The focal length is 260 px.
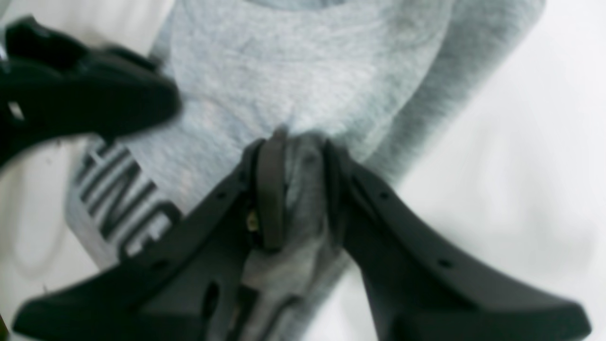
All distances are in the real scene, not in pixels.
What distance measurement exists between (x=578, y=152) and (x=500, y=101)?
3.6cm

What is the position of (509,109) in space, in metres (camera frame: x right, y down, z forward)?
(0.091, -0.027, 0.114)

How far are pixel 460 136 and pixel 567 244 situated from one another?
6.0cm

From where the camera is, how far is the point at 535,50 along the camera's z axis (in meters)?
0.11

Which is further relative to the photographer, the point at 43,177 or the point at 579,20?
the point at 43,177

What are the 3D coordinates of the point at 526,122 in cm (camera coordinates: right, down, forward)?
(9.7, -2.1, 11.2)

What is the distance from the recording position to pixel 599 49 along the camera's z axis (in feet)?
0.35

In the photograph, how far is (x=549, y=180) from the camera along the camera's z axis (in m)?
0.11

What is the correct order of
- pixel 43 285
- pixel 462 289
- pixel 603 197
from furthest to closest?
pixel 43 285 > pixel 603 197 > pixel 462 289

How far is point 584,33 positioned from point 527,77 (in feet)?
0.10

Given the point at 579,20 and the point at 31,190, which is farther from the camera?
the point at 31,190

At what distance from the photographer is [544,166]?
10.9 centimetres

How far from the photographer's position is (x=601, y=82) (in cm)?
10.6

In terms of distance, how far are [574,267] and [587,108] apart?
0.217 feet

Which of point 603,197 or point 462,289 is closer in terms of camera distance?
point 462,289

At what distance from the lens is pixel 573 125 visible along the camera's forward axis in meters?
0.11

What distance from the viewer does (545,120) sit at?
4.34 inches

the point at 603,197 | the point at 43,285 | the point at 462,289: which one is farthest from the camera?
the point at 43,285

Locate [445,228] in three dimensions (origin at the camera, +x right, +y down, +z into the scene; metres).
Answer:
(0.064, 0.026, 0.116)

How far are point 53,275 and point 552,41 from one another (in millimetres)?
339

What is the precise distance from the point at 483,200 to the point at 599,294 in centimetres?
5.2

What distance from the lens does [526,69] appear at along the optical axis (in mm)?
114

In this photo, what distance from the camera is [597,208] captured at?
102mm
